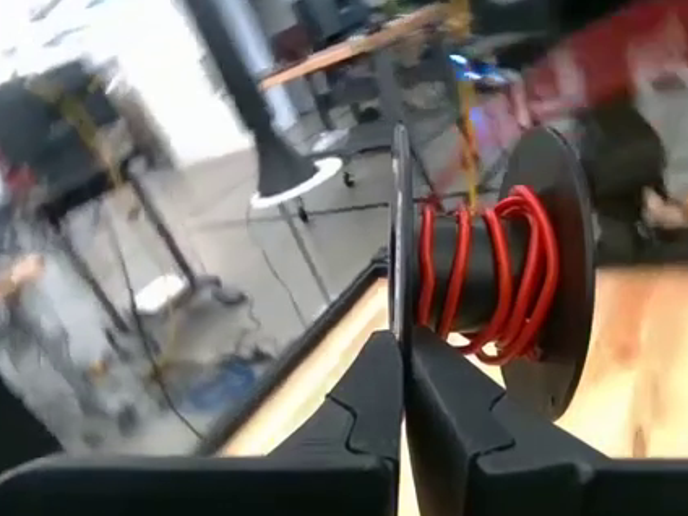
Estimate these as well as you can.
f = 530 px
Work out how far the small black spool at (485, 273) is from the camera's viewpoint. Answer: Around 13.1cm.
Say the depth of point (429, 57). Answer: Around 323.4cm.
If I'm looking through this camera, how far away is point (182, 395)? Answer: Around 230.5cm.
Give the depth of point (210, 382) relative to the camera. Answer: Around 231.3cm.
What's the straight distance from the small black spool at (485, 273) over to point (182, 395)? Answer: Around 237.2cm.
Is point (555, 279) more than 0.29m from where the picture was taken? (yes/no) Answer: No.
